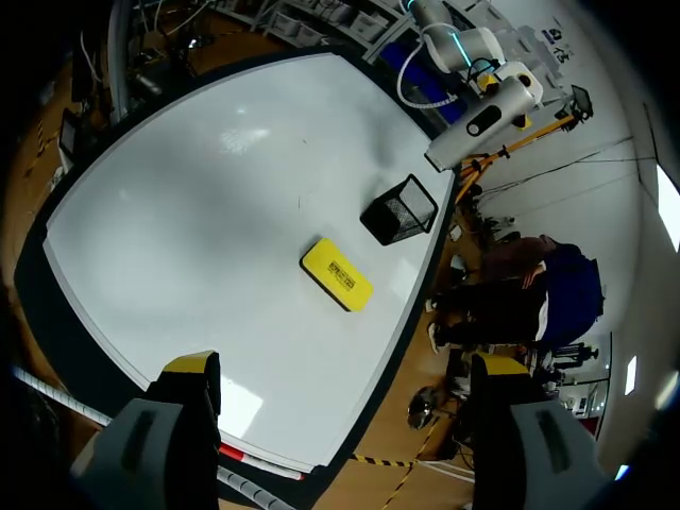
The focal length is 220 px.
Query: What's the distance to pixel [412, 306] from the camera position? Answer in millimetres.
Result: 406
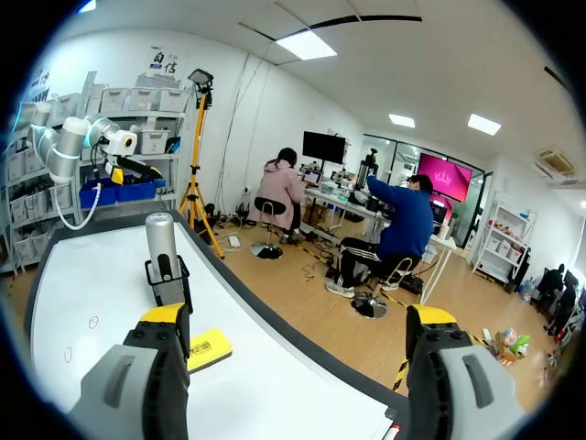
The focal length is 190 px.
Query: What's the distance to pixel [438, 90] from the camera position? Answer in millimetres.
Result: 1749
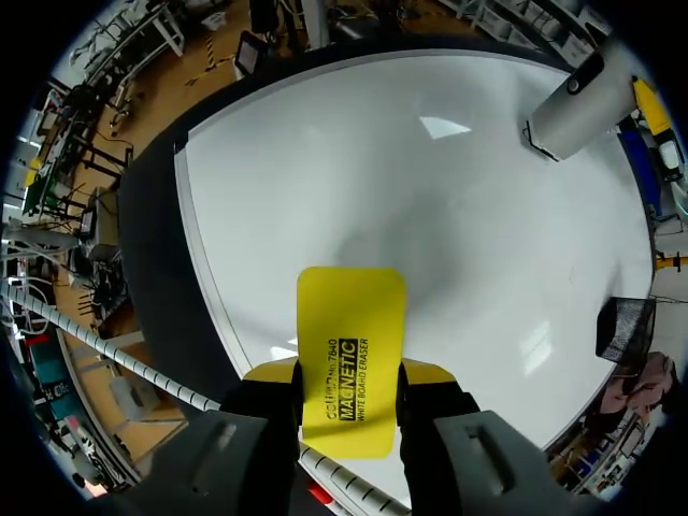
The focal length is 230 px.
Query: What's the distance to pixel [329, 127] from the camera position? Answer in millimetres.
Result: 171
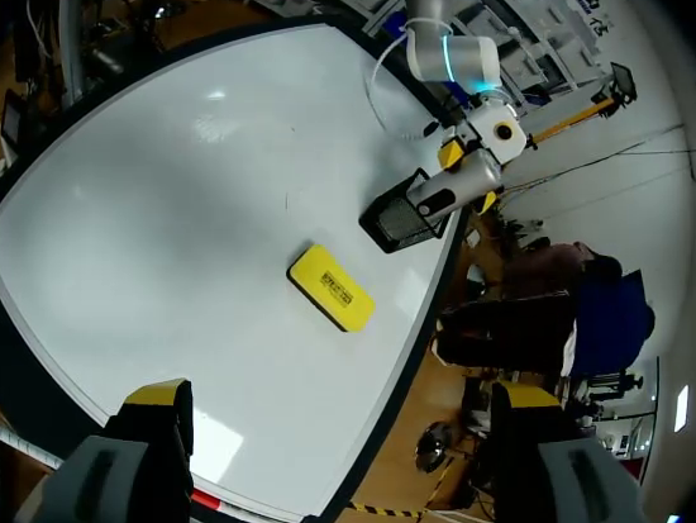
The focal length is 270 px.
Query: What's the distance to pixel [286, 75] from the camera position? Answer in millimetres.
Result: 388
